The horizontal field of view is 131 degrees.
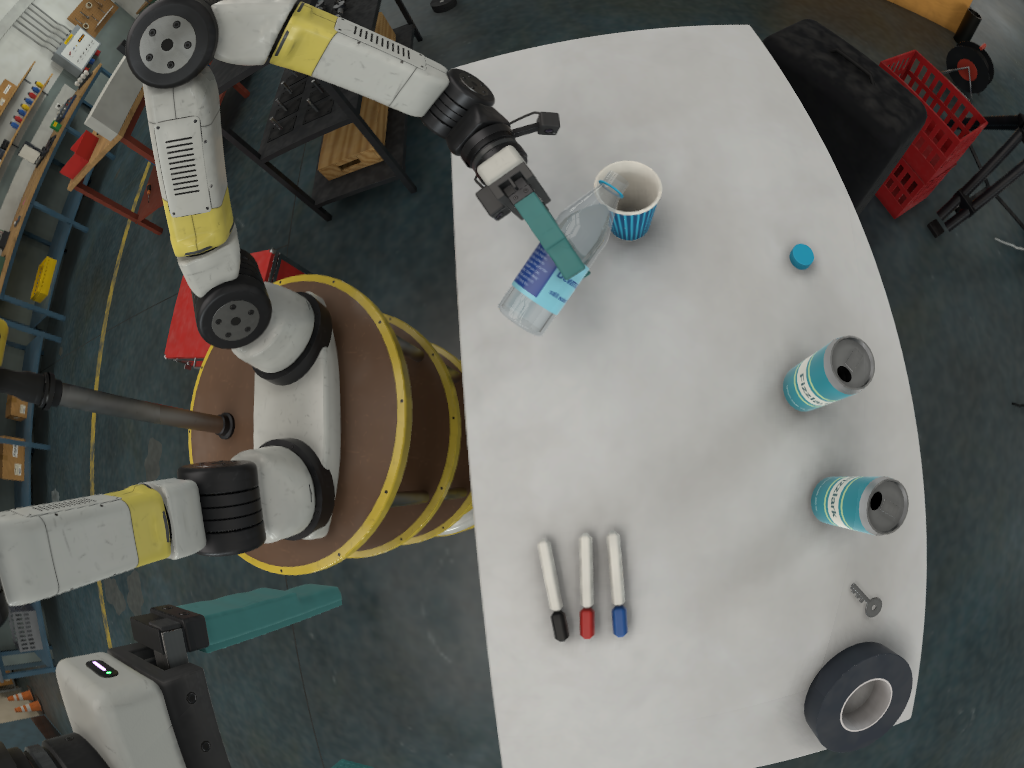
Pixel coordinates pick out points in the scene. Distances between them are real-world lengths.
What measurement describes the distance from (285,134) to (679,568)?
6.289 feet

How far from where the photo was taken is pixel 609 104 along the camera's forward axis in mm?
625

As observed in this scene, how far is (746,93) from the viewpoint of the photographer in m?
0.57

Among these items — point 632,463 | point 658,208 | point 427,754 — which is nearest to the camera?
point 632,463

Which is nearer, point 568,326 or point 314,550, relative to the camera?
point 568,326

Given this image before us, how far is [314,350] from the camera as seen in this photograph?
0.68m

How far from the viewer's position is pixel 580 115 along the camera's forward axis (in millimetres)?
633

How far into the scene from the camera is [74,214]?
2901mm

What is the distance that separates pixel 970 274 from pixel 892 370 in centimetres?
171.8

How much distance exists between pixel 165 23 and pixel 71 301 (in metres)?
4.93

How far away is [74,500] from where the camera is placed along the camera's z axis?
0.30m

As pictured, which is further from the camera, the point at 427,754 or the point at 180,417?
the point at 427,754

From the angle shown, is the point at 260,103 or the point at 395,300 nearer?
the point at 395,300

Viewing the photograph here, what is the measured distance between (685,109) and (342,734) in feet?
8.01

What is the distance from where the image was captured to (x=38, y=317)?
2731 millimetres

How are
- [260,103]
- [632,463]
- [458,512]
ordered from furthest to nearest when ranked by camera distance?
[260,103]
[458,512]
[632,463]

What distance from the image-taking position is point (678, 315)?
53.9cm

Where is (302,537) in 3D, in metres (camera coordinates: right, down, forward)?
(-0.336, 0.246, 0.637)

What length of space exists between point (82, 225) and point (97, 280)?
120.1 cm

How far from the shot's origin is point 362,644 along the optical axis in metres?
1.54

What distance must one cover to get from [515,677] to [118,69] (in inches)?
127.46

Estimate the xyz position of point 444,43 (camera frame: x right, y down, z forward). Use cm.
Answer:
(-39.8, -200.8, 209.4)

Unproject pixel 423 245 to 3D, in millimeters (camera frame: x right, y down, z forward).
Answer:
(-374, -585, 1808)
